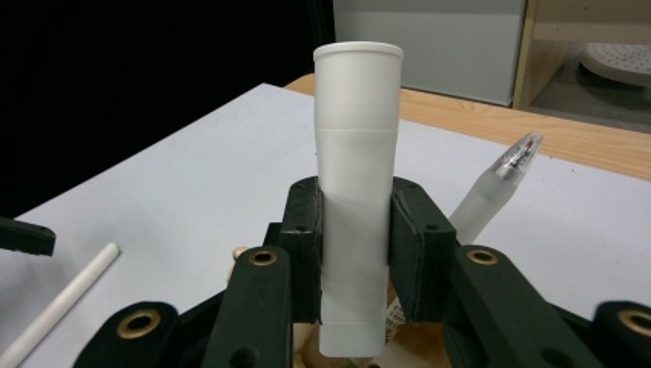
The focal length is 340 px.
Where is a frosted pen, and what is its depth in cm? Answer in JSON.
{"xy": [492, 187], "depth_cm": 10.5}
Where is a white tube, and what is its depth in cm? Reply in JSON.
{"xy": [358, 154], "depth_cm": 8.5}
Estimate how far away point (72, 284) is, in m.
0.255
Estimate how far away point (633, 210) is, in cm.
21.7
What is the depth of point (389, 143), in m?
0.087
